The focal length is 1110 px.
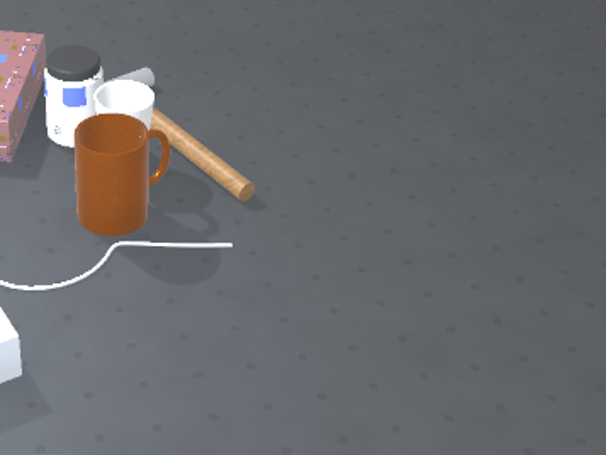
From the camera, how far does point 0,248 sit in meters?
1.22

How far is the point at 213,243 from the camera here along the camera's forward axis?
125.8 centimetres

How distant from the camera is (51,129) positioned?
1.37 m

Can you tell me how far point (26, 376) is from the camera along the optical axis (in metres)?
1.08

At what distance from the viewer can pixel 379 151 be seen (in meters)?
1.44

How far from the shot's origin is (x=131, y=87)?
1.33 metres

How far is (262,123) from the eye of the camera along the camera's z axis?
1463 millimetres

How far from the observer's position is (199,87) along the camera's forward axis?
1.52 m
